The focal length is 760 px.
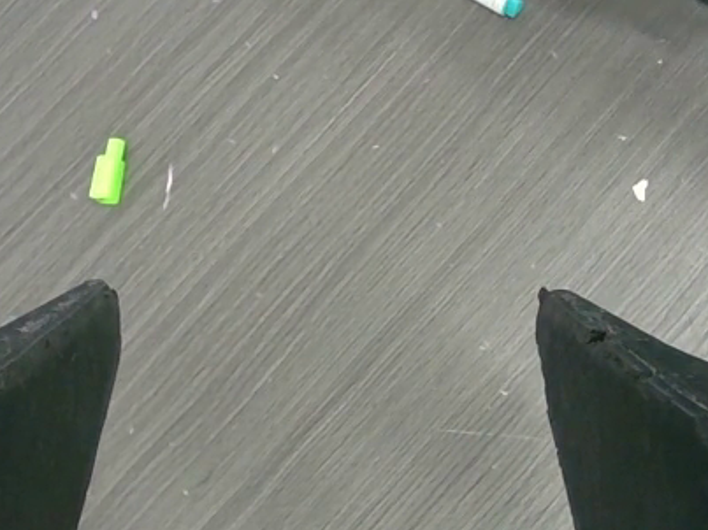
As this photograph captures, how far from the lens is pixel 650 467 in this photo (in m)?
0.10

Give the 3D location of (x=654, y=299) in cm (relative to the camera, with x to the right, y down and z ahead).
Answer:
(13.7, 1.5, 35.1)

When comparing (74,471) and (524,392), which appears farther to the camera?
(524,392)

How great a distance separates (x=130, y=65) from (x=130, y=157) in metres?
0.06

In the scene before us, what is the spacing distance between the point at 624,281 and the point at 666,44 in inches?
4.84

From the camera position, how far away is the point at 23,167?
423mm

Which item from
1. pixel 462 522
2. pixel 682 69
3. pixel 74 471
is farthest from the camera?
pixel 682 69

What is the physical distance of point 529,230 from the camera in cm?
36.7

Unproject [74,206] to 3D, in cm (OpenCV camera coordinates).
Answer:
(-15.3, -3.3, 41.2)

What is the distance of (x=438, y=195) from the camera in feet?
1.24

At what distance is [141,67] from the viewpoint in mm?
423

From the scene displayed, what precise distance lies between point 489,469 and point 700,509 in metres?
0.27

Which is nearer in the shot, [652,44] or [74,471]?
[74,471]

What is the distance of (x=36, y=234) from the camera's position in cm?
41.3

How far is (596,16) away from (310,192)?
0.17 m

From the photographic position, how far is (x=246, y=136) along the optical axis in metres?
0.40

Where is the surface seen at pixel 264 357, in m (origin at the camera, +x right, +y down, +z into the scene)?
(-0.044, 0.045, 0.377)

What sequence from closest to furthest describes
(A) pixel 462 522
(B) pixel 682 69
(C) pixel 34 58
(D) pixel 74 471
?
1. (D) pixel 74 471
2. (A) pixel 462 522
3. (B) pixel 682 69
4. (C) pixel 34 58

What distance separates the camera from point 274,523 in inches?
14.21

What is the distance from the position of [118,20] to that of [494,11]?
0.709 ft

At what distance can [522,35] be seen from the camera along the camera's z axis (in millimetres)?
387

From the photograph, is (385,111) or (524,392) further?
(385,111)

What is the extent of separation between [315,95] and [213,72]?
0.201ft
